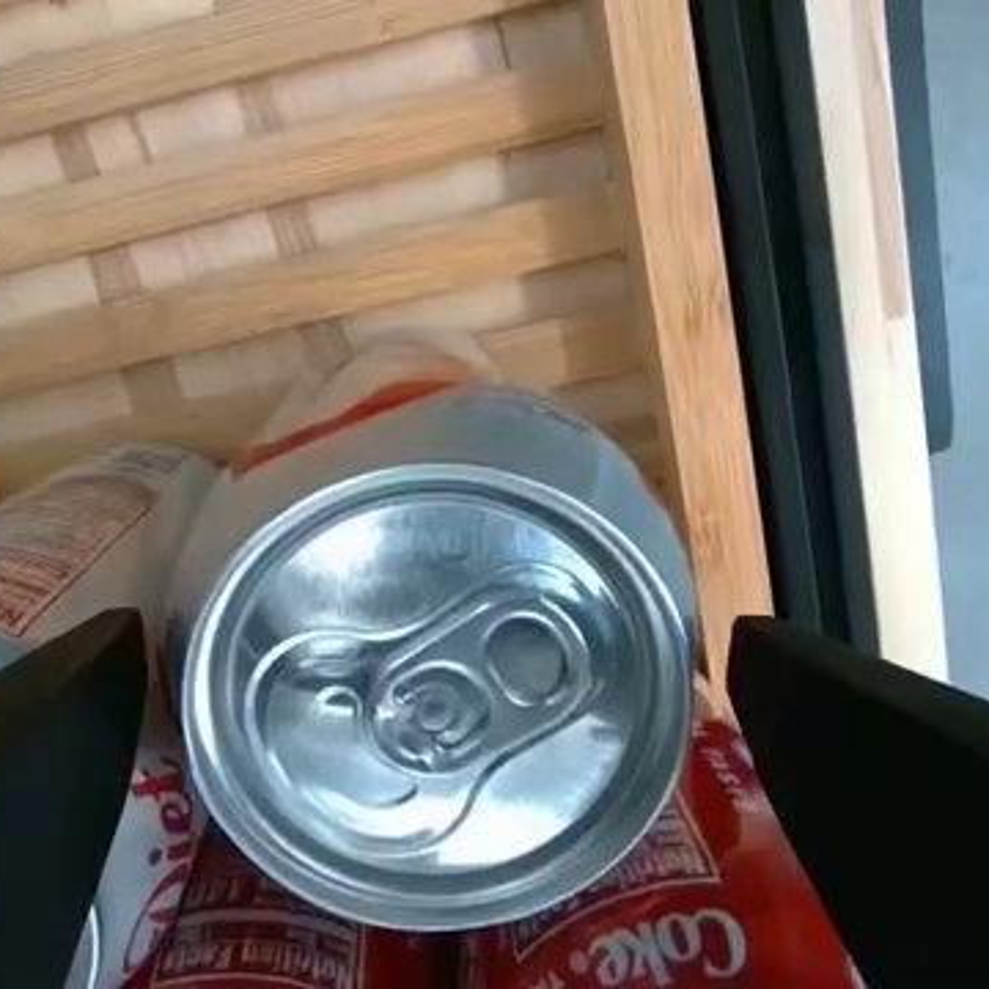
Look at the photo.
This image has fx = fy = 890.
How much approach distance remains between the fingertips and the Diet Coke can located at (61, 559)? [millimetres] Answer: 26 millimetres
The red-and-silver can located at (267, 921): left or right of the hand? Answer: left
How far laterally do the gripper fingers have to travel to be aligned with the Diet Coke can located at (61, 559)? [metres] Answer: 0.058 metres left
